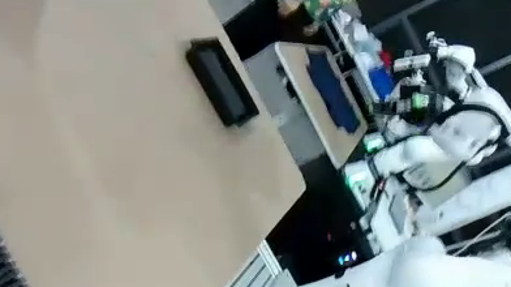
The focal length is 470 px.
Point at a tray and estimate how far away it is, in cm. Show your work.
Pixel: (222, 85)
Edges: (196, 39), (244, 123)
Apparent size = √((244 − 196)² + (123 − 39)²) = 97 px
Real size ≈ 19.0 cm
Distance = focal length × real size / apparent size = 470 × 19.0 / 97 = 92.1 cm
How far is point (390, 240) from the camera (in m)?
2.296
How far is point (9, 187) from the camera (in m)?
0.381
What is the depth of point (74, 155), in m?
0.483
